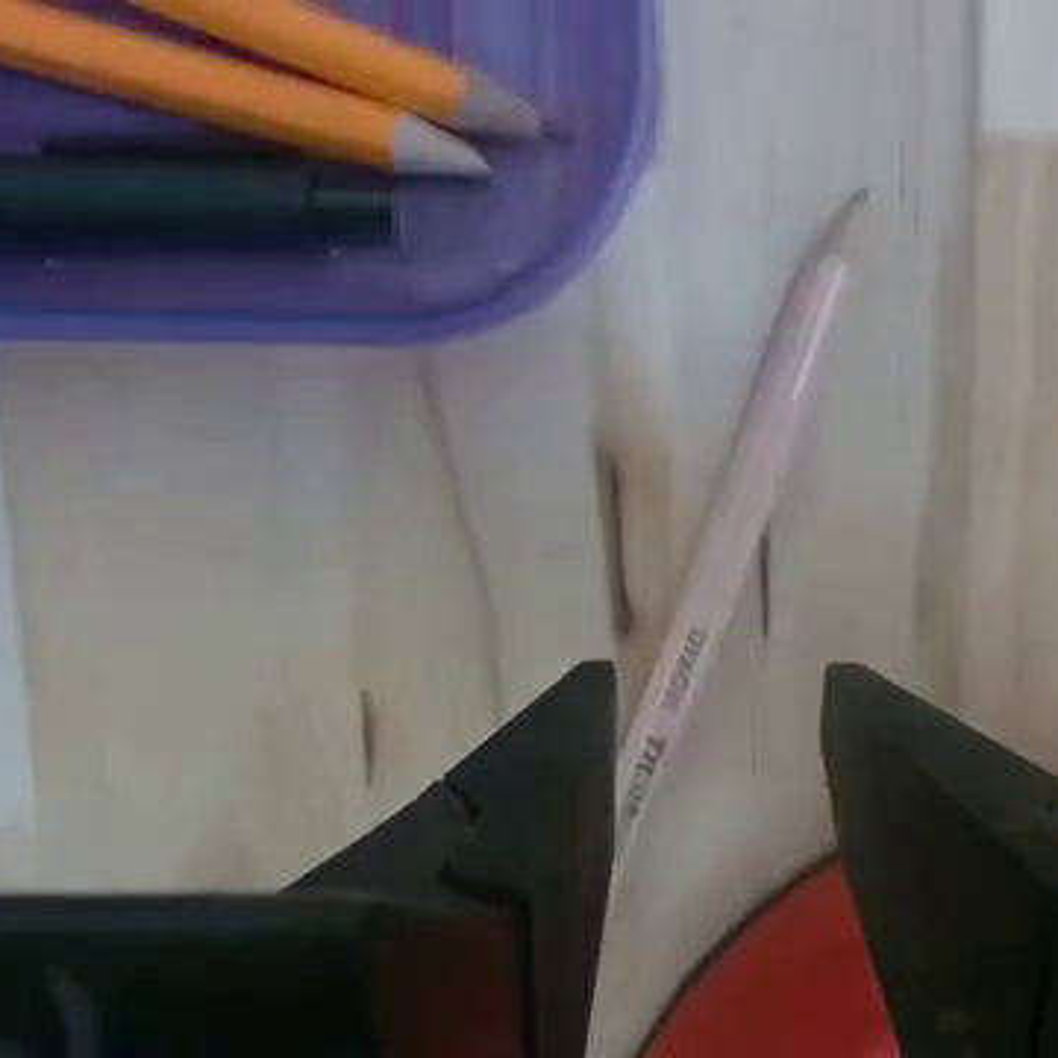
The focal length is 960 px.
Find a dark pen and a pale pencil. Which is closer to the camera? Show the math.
Dark pen: pixel (101, 201), depth: about 11.2 cm
Pale pencil: pixel (733, 530), depth: about 13.6 cm
Compare the depths: 11.2 < 13.6
Closer: dark pen
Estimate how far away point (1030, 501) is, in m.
0.140
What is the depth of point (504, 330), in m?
0.129
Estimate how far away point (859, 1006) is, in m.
0.130
